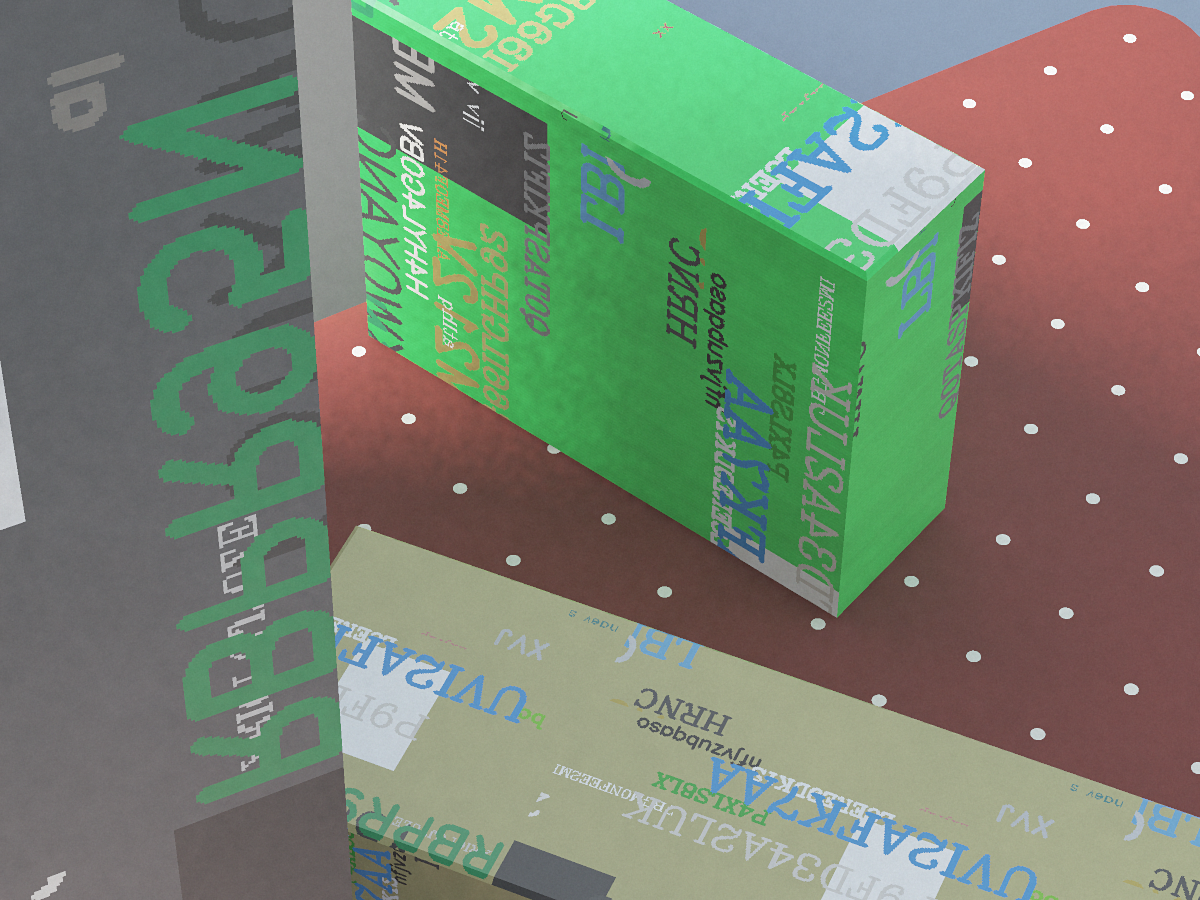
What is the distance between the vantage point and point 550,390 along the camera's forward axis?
584 millimetres

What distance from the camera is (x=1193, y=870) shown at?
1.630 ft

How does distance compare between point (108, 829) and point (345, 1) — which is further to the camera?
point (345, 1)

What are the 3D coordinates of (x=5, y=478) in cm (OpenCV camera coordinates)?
(-5.0, 0.2, 31.8)

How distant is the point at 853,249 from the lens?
1.703 ft

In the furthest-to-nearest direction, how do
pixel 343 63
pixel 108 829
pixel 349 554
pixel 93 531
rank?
pixel 343 63, pixel 349 554, pixel 108 829, pixel 93 531

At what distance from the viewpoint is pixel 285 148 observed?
30.6cm

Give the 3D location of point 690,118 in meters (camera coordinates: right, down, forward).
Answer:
(0.013, -0.047, 0.536)

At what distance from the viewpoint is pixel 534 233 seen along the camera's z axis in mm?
561

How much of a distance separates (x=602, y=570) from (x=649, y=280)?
52 millimetres

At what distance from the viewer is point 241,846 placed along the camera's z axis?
1.215 ft

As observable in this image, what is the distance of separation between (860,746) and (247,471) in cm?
19.4

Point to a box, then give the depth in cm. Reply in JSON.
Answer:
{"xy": [673, 267], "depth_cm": 54.3}

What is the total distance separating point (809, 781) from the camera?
0.506 m

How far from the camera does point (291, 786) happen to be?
1.205 ft

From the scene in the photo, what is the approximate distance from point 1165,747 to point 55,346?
282 mm

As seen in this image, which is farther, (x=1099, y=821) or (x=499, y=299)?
(x=499, y=299)

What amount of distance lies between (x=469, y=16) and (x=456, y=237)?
0.130 feet
